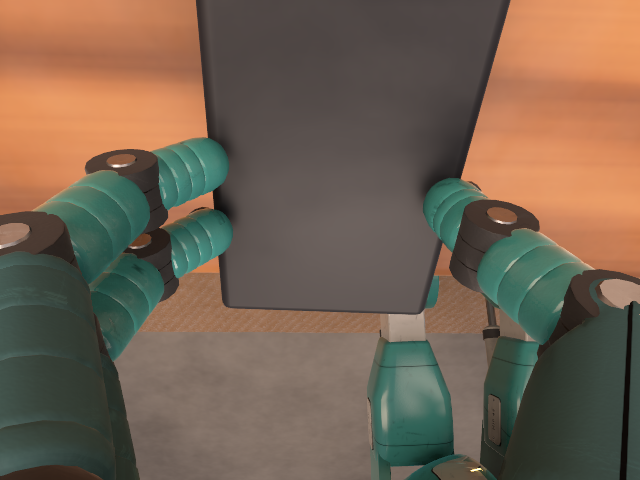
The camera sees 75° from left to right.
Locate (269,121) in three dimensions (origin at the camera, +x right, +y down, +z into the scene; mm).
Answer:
(-14, -34, 119)

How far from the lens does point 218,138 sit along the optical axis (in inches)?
4.78

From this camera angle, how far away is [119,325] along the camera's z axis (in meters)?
0.093

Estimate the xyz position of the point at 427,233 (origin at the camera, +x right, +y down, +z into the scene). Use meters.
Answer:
(0.037, -0.002, 0.142)

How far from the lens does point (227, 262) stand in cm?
14.7

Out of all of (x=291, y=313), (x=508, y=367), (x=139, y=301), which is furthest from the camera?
(x=291, y=313)

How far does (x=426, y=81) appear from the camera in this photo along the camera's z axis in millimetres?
114

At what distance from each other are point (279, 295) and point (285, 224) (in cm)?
3.2

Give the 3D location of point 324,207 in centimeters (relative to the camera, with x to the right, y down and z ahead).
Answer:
(0.1, -1.1, 13.5)

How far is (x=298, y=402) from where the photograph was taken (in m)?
1.495

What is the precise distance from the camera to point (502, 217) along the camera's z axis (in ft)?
0.339

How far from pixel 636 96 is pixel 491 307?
0.623 metres

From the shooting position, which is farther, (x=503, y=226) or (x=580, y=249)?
(x=580, y=249)

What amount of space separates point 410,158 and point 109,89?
135 mm

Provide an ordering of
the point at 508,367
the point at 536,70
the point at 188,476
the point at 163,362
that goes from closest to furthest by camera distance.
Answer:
the point at 536,70 → the point at 508,367 → the point at 163,362 → the point at 188,476

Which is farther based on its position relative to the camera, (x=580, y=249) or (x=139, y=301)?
(x=580, y=249)

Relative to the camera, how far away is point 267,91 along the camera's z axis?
114 mm

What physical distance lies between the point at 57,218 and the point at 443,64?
9.8 cm

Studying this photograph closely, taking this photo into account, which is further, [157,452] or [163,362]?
[157,452]

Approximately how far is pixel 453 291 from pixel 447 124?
1.150 meters

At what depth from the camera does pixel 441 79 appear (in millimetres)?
113

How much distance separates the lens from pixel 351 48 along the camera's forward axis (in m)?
0.109

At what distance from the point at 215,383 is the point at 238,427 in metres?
0.271
